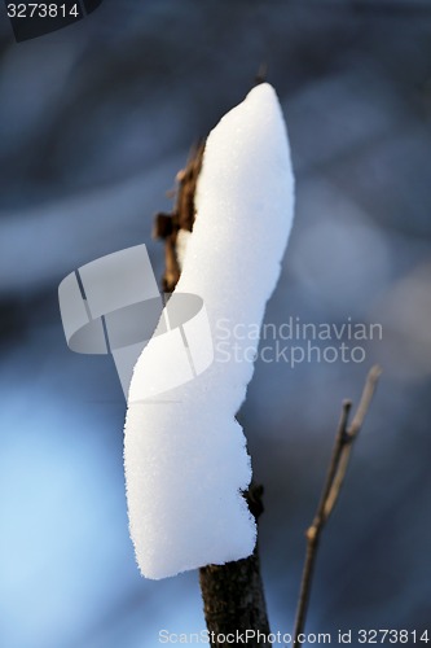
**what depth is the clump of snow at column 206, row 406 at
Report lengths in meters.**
Around 0.365 m.

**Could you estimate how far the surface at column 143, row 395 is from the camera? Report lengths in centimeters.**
Maybe 36.3 cm.

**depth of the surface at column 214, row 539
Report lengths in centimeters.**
37.0 cm, roughly.

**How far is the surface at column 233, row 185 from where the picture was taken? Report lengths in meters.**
Roughly 0.370 m from the viewpoint.

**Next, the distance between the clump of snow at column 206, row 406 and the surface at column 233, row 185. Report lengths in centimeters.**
Roughly 6.5 cm in a straight line.

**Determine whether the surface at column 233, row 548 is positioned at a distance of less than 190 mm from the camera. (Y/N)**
N.

